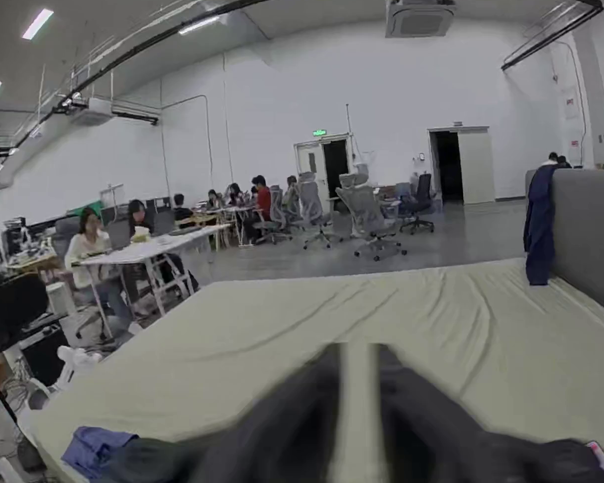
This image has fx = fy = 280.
Query: More than 10 metres between the camera and the spot at pixel (182, 14)? Answer yes or no.
Result: no
Query: depth from camera for the spot at pixel (359, 112)
Report lengths in m. Round it. Number only.
Result: 6.7
Query: Find the distance between the spot at pixel (340, 155) and the camera. Report lengths in m. Round it. Number only.
Result: 7.1
Query: Which sits further from the lens, the spot at pixel (417, 96) or the spot at pixel (258, 143)?
Result: spot at pixel (258, 143)
Query: How far away from the viewer does the spot at pixel (554, 138) sit in m? Round it. Number only.
Result: 5.2
Query: Looking at this photo, what's the depth of the spot at pixel (502, 67) in m? Round it. Number only.
Result: 5.2
Query: Tell me how far it is between the spot at pixel (554, 138) and the spot at pixel (417, 96). Report lengths in m. Round it. Number only.
Result: 4.2
Query: The spot at pixel (502, 67) to the spot at pixel (182, 14), how far in m? Round it. Number only.
Result: 8.1
